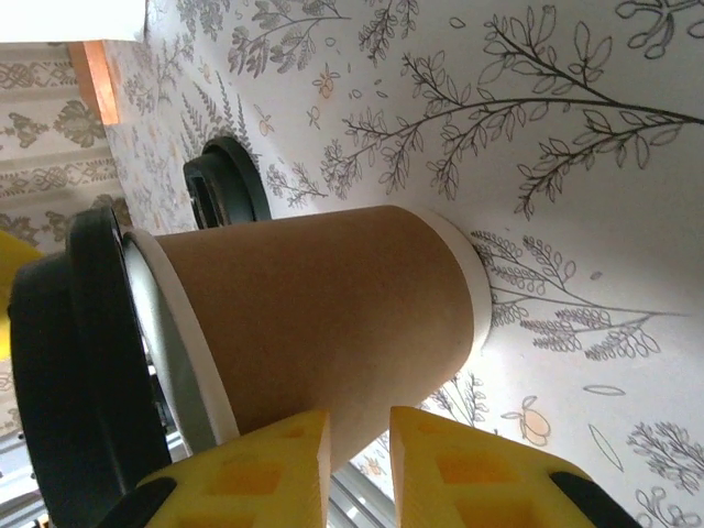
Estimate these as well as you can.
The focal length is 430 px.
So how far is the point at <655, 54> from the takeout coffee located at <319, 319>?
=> around 8.9 centimetres
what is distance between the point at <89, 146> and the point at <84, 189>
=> around 6.7 centimetres
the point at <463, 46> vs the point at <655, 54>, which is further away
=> the point at <463, 46>
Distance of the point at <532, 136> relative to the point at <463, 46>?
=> around 3.3 centimetres
